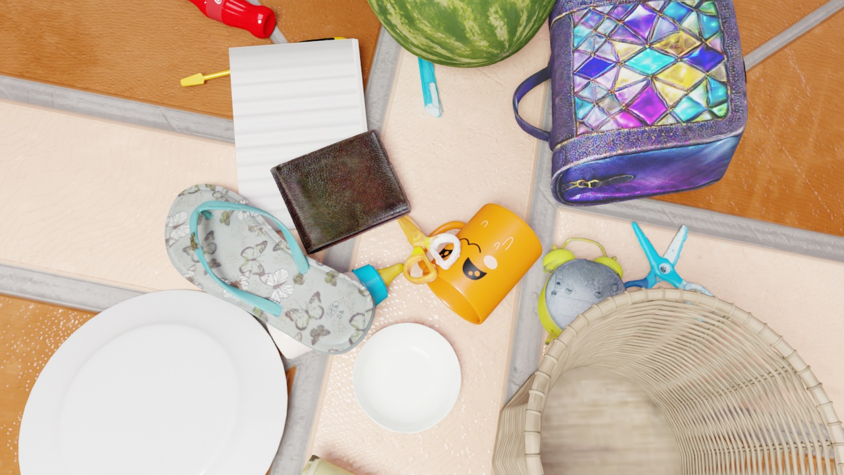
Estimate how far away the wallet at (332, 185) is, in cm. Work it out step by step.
Edges: (288, 212), (392, 166)
Real size ≈ 12.0 cm
Size in pixels = √((392 - 288)² + (212 - 166)²) = 114 px
Focal length ≈ 610 px
Depth = focal length × real size / size in pixels = 610 × 12.0 / 114 = 64.2 cm
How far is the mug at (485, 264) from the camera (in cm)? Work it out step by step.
Edges: (513, 212), (439, 298)
Real size ≈ 11.6 cm
Size in pixels = √((513 - 439)² + (298 - 212)²) = 113 px
Depth = focal length × real size / size in pixels = 610 × 11.6 / 113 = 62.6 cm
